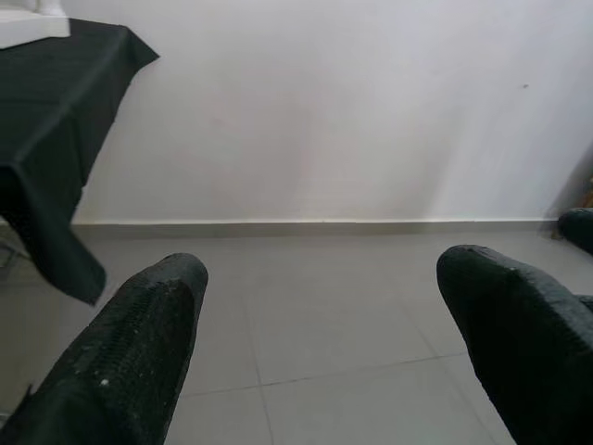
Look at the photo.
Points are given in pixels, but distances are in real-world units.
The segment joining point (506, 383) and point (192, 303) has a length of 6.6 cm.
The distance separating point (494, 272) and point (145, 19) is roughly 100.6 cm.
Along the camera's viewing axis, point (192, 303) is 8.6 cm out.
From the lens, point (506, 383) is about 7.1 cm away.
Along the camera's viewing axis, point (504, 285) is 7.7 cm out.
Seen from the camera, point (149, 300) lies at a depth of 7.2 cm.
